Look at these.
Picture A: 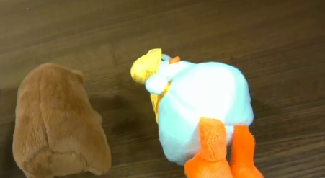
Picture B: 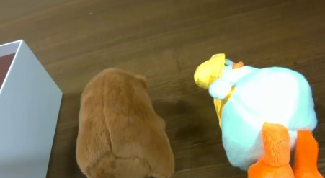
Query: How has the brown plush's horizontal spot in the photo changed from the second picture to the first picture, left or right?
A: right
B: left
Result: B
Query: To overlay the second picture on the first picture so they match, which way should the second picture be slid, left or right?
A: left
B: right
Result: A
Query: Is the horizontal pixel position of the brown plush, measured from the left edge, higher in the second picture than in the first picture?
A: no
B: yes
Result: B
